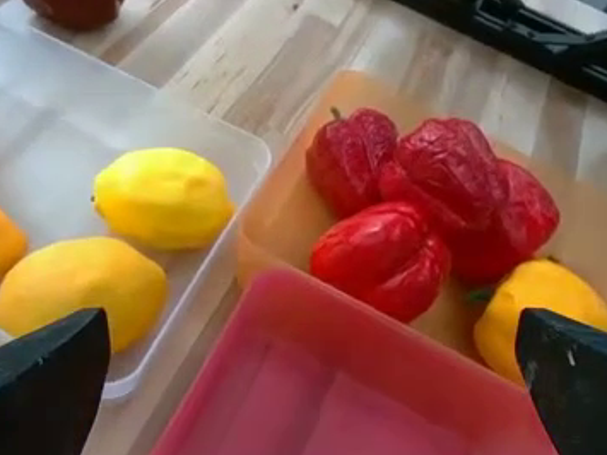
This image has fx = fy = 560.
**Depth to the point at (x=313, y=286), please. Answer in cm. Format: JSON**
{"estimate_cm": 30.9}

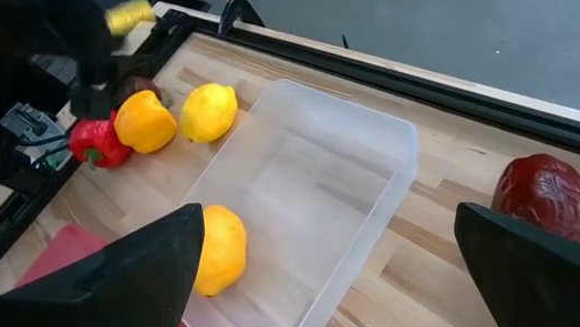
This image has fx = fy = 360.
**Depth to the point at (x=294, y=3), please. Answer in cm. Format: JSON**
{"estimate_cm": 200.4}

